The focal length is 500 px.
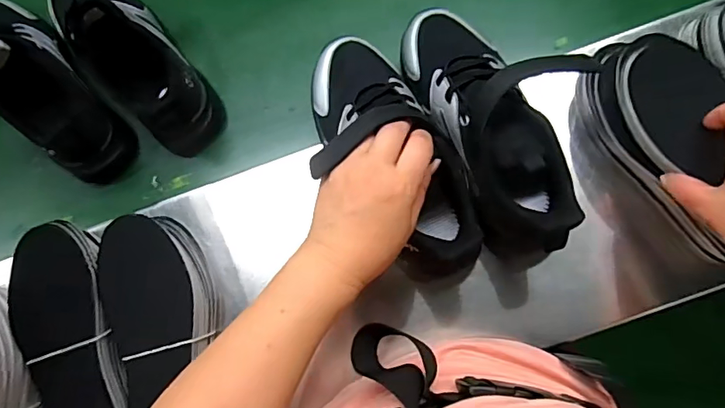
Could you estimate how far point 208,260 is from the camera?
0.442 m

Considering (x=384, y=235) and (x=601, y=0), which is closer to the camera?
(x=384, y=235)

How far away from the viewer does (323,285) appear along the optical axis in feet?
1.028

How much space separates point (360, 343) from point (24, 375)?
286 millimetres

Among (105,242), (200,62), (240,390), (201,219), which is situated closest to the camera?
(240,390)

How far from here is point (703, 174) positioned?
0.374m

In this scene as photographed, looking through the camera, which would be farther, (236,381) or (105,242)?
(105,242)

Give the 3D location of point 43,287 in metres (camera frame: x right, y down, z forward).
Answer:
(-0.275, 0.072, 0.415)

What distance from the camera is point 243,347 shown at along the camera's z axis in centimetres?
28.8

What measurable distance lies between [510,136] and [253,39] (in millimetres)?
282

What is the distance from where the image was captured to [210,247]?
1.458 feet

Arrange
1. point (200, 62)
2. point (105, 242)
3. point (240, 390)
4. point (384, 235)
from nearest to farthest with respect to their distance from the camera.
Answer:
point (240, 390) → point (384, 235) → point (105, 242) → point (200, 62)

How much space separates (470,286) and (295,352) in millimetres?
287

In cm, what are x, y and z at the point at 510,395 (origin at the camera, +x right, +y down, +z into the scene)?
(8.5, 11.1, 29.4)

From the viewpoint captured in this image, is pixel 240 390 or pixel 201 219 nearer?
pixel 240 390

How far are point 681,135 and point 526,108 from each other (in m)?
0.121

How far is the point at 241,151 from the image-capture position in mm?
496

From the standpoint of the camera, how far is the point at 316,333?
0.309 m

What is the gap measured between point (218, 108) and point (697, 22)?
42.9 centimetres

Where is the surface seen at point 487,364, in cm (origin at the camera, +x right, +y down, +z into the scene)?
(9.0, 11.7, 37.1)

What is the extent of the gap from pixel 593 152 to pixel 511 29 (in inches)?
5.74

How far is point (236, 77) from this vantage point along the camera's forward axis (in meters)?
0.496

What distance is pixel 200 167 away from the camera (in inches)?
19.20
